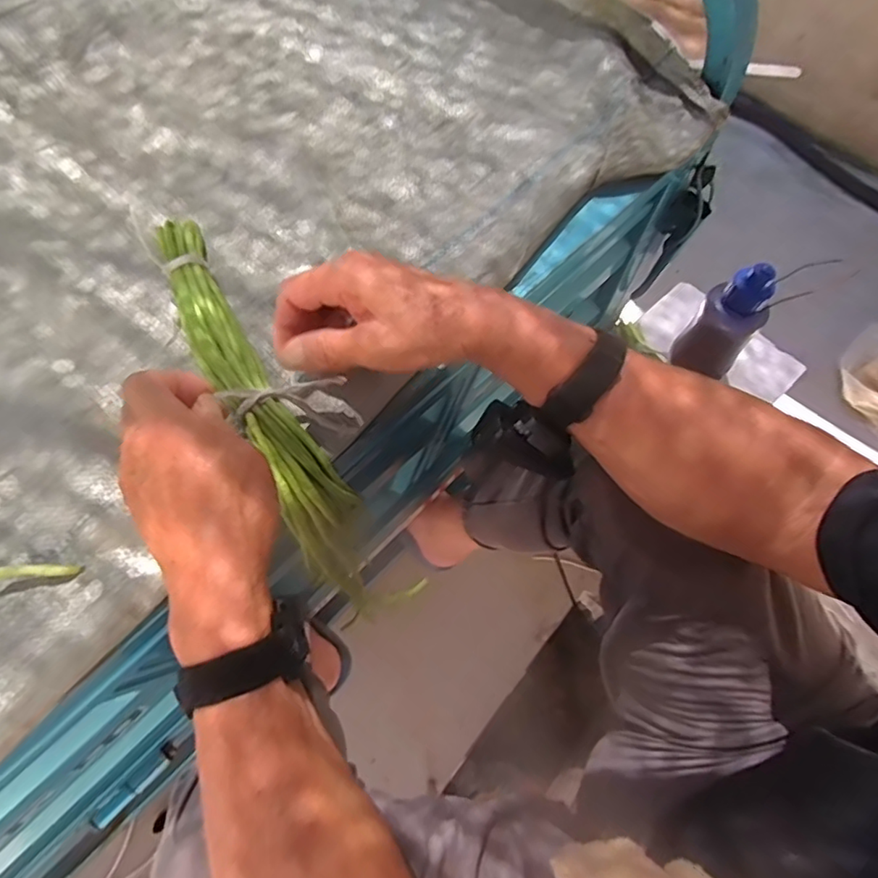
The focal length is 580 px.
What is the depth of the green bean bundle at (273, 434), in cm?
42.4
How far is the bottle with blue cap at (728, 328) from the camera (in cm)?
85.7
